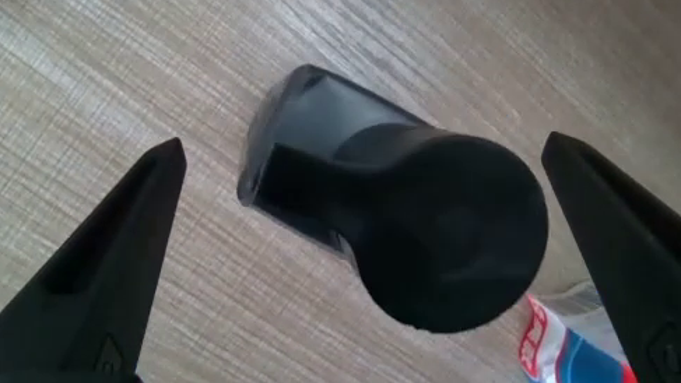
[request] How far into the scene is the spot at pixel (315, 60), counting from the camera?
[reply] 18.8 centimeters.
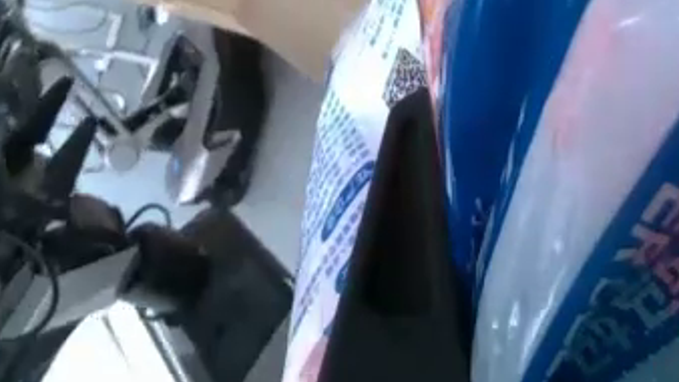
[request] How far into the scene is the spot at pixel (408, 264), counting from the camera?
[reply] 8.2 centimeters.
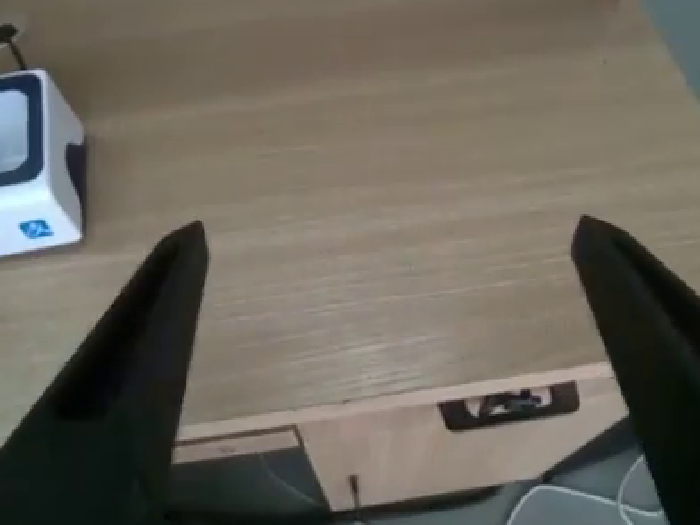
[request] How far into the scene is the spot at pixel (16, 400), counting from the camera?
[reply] 37.9 centimeters.
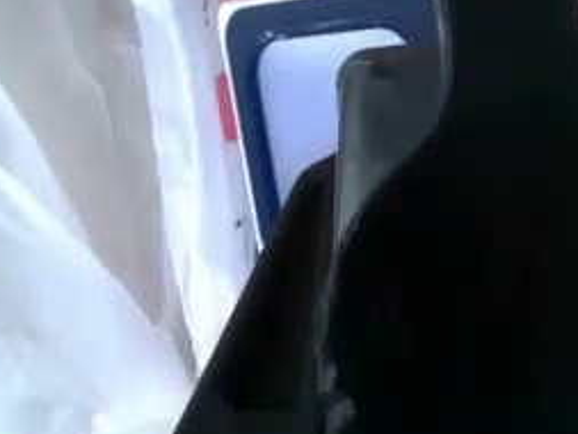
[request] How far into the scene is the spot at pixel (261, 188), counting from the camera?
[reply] 25.1 centimeters.
